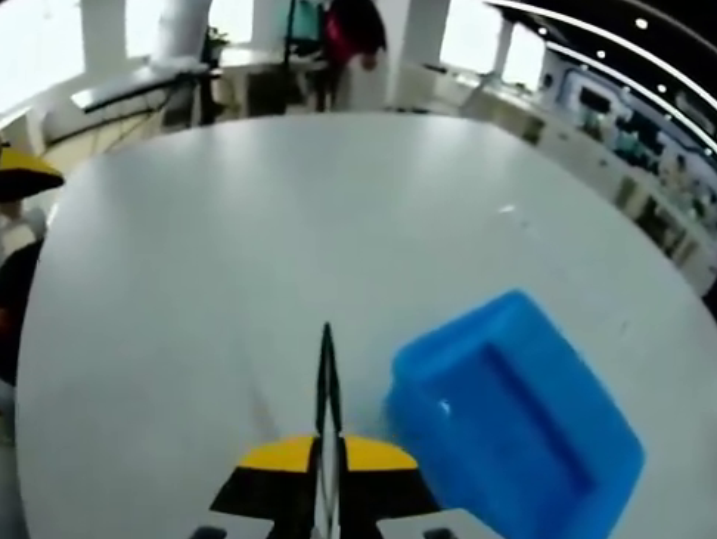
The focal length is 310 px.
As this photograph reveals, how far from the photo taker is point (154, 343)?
188 mm

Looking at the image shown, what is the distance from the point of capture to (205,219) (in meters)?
0.302

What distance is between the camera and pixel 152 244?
26.3 cm

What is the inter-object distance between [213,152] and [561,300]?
0.524 meters

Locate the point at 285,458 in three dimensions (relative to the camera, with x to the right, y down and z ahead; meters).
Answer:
(-0.021, 0.057, 0.080)

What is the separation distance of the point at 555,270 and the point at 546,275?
0.028 m

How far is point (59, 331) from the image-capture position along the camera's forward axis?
168mm

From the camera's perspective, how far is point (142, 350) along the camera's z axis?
18.1 cm

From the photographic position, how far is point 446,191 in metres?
0.437

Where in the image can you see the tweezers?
(325,378)

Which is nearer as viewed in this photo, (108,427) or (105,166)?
(108,427)

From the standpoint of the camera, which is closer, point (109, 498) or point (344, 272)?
point (109, 498)

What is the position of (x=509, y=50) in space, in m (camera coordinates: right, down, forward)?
(2.446, -3.381, 3.567)

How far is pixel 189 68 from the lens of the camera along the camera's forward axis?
17.36 inches

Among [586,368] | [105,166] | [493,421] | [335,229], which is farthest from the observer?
[105,166]

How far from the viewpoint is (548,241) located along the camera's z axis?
396mm

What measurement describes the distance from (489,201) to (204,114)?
68.7cm

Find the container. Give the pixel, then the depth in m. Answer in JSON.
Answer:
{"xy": [514, 423], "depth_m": 0.189}

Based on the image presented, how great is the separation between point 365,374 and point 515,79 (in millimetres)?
5469
